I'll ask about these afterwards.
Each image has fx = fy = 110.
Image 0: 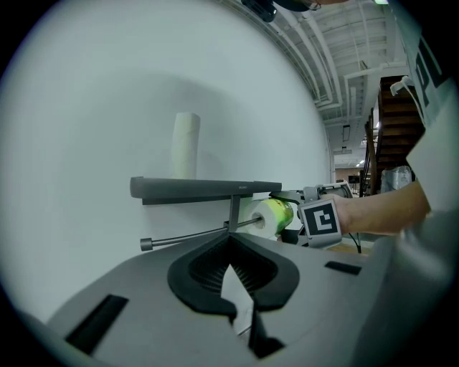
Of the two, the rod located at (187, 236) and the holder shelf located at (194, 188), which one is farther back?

rod

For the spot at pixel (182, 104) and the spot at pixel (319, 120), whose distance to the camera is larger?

spot at pixel (319, 120)

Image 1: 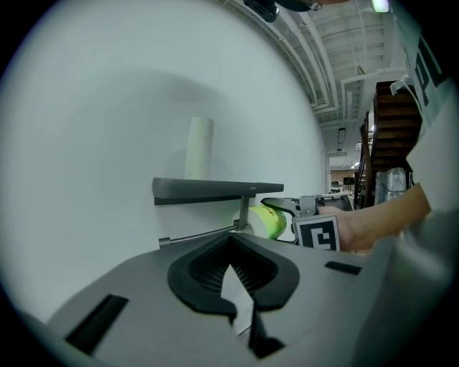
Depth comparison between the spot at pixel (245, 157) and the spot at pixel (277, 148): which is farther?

spot at pixel (277, 148)

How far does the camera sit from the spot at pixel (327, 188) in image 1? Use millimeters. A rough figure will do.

2146

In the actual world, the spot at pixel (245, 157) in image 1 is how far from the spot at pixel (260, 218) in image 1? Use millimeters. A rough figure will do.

184

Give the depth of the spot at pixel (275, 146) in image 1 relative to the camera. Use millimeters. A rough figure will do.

427

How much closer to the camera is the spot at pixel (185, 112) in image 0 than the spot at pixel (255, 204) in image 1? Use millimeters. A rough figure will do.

213

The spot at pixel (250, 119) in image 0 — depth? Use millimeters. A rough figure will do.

311

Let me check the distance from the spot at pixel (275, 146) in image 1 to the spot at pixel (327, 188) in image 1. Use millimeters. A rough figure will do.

2847

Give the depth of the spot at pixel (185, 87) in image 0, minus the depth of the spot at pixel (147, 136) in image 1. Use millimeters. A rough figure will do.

32

